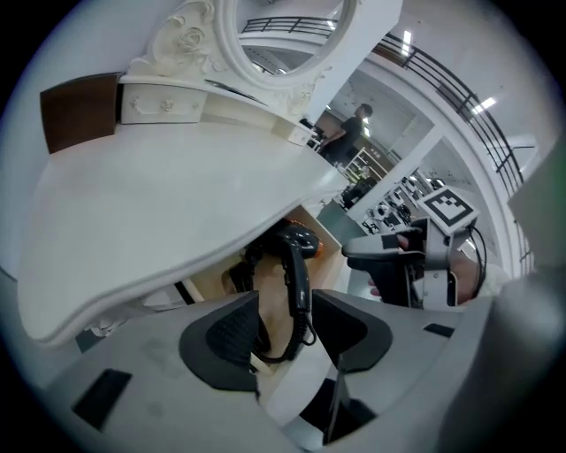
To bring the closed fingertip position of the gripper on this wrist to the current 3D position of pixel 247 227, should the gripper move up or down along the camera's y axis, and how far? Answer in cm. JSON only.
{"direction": "up", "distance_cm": 5.2}

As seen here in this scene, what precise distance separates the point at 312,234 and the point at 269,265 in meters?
0.114

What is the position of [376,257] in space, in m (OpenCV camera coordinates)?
(0.117, 0.038, 0.149)

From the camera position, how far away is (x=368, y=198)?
2.241 metres

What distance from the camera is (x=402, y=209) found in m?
2.029

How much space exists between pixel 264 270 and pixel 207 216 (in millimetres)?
181

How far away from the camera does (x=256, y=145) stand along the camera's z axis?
0.310 metres

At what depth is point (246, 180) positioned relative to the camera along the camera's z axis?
197 millimetres

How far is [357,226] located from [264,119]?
8.498ft

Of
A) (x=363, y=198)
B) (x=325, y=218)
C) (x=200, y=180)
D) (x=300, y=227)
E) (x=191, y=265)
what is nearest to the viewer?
(x=191, y=265)

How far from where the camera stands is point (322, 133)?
15.081ft

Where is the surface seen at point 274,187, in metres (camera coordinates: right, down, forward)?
(-0.017, -0.070, 0.228)

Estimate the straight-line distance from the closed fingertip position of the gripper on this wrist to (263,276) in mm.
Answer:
167

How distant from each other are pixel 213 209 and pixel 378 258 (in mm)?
207

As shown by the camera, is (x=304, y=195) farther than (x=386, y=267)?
Yes

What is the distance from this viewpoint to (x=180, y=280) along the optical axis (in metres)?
0.087

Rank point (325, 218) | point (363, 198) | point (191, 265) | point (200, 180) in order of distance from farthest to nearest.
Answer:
1. point (363, 198)
2. point (325, 218)
3. point (200, 180)
4. point (191, 265)

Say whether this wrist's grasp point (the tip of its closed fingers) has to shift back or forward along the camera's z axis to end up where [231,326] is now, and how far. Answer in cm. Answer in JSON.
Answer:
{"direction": "back", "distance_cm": 5.0}

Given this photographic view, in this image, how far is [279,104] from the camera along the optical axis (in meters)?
0.443

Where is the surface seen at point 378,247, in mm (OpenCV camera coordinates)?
(117, 26, 148)

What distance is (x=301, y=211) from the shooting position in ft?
1.167

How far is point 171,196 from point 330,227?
191.1cm

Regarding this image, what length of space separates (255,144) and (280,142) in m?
0.195

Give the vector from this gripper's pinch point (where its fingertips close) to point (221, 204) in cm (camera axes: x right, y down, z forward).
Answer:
(-8.1, -7.9, 3.6)

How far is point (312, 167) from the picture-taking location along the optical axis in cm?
44.8

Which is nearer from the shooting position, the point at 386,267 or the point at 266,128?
the point at 386,267

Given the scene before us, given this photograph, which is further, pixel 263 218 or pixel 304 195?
pixel 304 195
